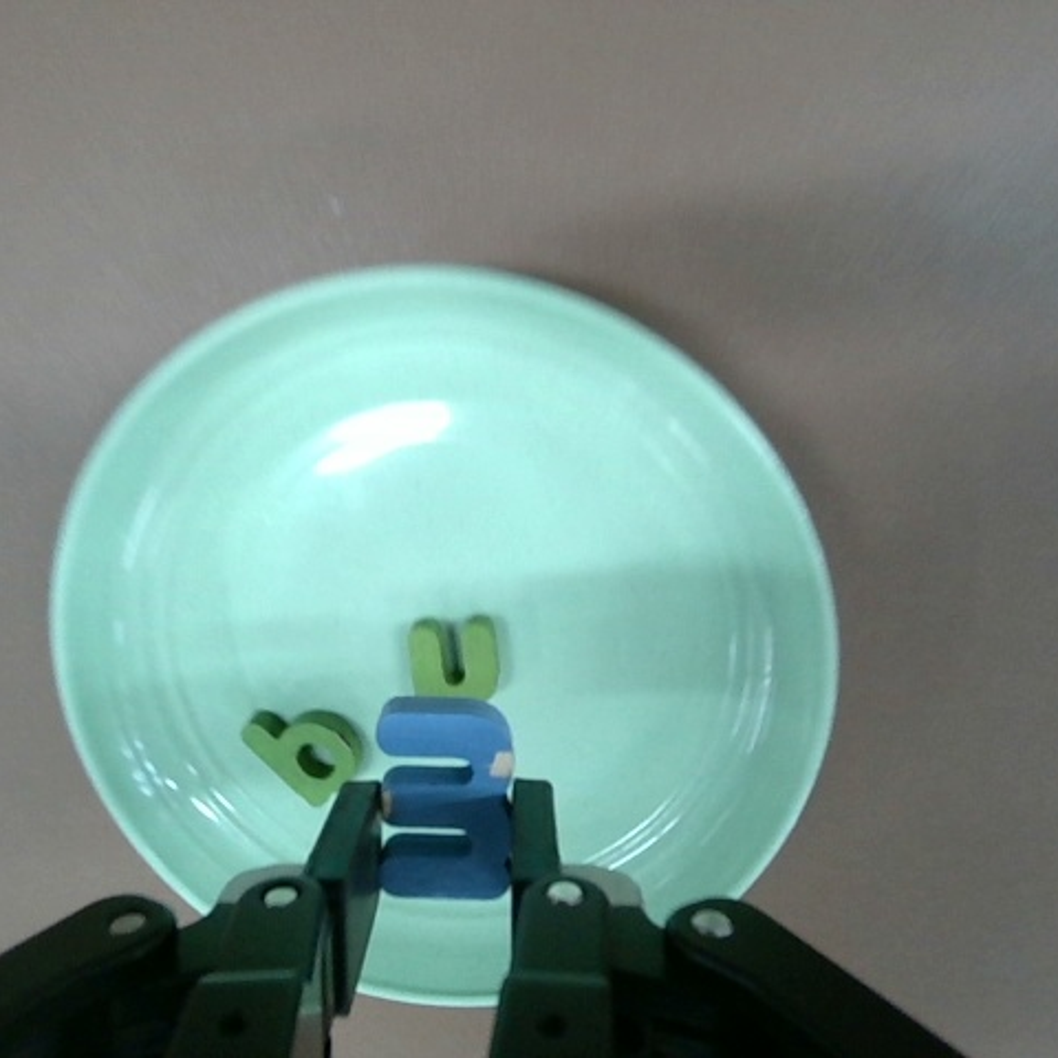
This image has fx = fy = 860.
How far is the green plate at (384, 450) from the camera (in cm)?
21.4
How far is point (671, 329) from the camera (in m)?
0.214
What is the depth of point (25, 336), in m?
0.230
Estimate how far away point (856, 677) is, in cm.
23.2
